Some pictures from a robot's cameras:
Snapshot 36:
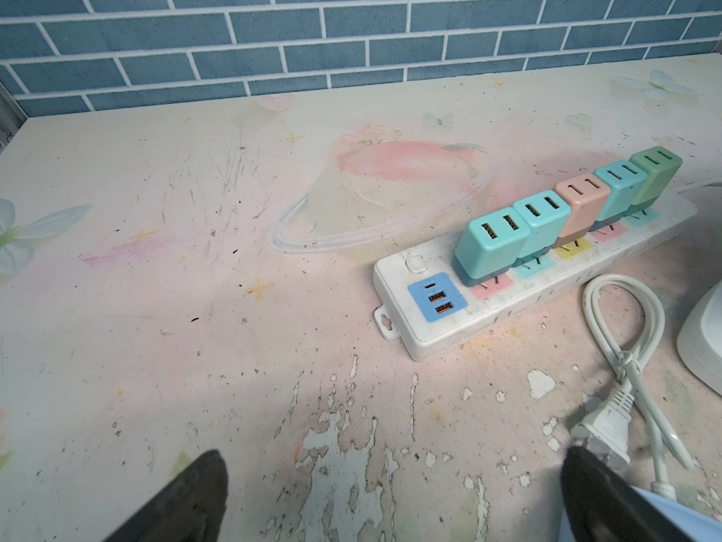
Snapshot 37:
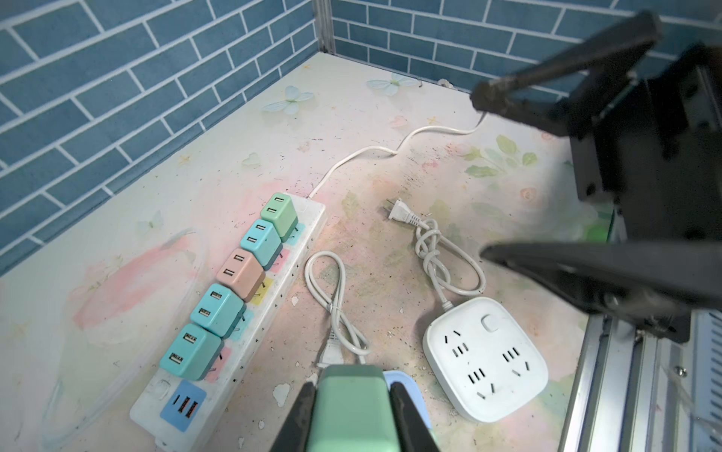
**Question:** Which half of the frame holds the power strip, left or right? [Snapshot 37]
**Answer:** left

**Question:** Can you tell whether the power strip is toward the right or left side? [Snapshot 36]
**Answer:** right

